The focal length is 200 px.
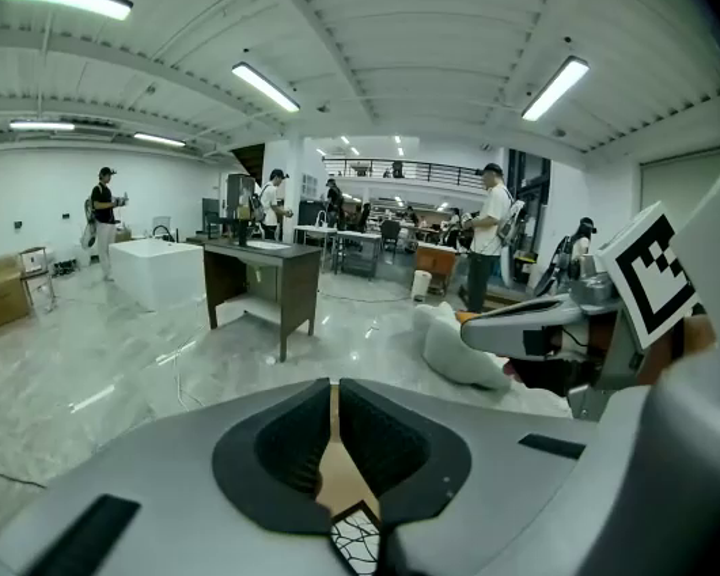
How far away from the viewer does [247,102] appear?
231.3 centimetres

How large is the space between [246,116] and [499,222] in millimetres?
3996

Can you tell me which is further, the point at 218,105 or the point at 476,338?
the point at 218,105

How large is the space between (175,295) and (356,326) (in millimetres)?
1933

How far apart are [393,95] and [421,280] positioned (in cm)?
262.9

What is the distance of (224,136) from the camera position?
11.101ft

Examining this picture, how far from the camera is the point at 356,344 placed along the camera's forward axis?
170.6 cm

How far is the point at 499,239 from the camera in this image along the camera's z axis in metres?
2.02

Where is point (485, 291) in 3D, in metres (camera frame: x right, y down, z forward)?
(1.500, 0.047, 2.293)

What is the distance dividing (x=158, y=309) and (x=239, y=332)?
0.99 metres

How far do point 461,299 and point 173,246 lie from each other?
4283 millimetres

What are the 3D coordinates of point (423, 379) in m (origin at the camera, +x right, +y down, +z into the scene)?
(0.461, 0.656, 1.397)

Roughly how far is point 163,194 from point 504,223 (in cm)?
646.0

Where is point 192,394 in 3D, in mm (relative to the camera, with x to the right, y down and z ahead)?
(-923, 619, 856)

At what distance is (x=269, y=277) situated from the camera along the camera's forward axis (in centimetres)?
167.0

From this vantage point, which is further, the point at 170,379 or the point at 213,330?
the point at 213,330

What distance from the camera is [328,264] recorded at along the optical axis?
4.15m

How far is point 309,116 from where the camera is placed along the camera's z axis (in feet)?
9.69

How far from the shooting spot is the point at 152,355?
98.7 centimetres

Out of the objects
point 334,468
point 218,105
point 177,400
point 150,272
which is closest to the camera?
point 334,468

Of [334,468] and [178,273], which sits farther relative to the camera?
[178,273]

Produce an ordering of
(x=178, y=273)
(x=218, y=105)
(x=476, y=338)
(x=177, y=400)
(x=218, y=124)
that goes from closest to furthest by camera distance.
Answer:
(x=476, y=338) < (x=177, y=400) < (x=178, y=273) < (x=218, y=105) < (x=218, y=124)

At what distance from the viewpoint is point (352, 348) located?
1.64 meters
